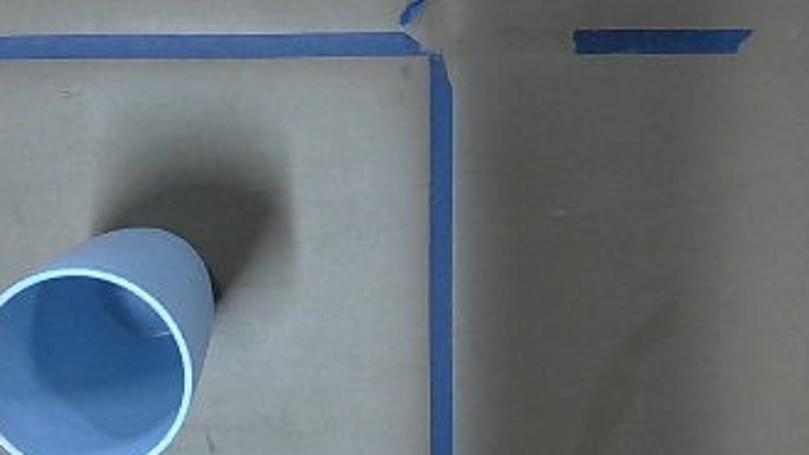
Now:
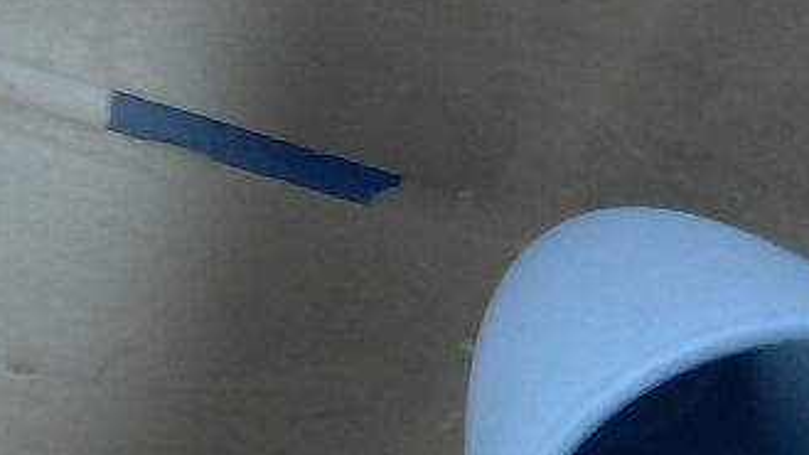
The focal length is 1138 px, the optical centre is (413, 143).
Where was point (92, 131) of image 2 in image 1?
[567, 59]
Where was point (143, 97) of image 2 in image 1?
[592, 28]
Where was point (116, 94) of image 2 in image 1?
[576, 32]
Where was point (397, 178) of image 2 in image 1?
[750, 31]
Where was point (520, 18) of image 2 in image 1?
out of view
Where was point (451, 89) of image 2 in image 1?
out of view
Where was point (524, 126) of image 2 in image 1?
out of view
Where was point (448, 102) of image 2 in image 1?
out of view
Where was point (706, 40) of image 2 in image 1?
out of view
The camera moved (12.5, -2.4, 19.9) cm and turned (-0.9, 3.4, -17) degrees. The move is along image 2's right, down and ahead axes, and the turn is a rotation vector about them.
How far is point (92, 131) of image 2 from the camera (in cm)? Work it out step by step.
In image 1: (567, 59)
Lens distortion: small
With the camera's turn undone = (567, 59) rotated by (0.9, -3.4, 17) degrees = (520, 80)
Parallax in x = 520 − 92 = 428 px
Pixels from centre = 520 − 413 = 107 px
Depth = (focal length × move right − pixels from centre × move ahead) / parallax = (1138 × 12.5 − 107 × 19.9) / 428 = (14225 − 2129.3) / 428 = 12095.7 / 428 = 28.3 cm
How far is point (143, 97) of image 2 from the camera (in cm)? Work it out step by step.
In image 1: (592, 28)
Lens distortion: small
With the camera's turn undone = (592, 28) rotated by (0.9, -3.4, 17) degrees = (553, 58)
Parallax in x = 553 − 143 = 410 px
Pixels from centre = 553 − 413 = 140 px
Depth = (focal length × move right − pixels from centre × move ahead) / parallax = (1138 × 12.5 − 140 × 19.9) / 410 = (14225 − 2786) / 410 = 11439 / 410 = 27.9 cm
